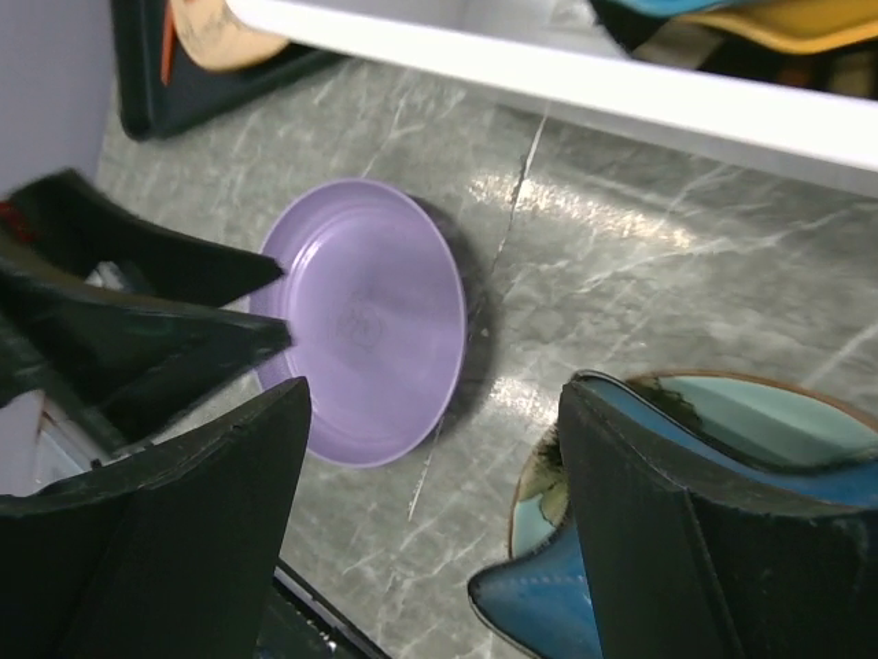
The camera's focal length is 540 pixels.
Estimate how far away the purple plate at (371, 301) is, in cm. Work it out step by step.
Real span: about 19.7 cm
Edge pixels: (358, 180), (358, 466)
Span in pixels = 466 - 180 = 286 px
Distance from the camera = focal length * real span / span in pixels = 540 * 19.7 / 286 = 37.2 cm
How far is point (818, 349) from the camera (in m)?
0.253
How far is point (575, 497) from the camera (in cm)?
12.6
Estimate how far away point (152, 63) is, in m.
0.527
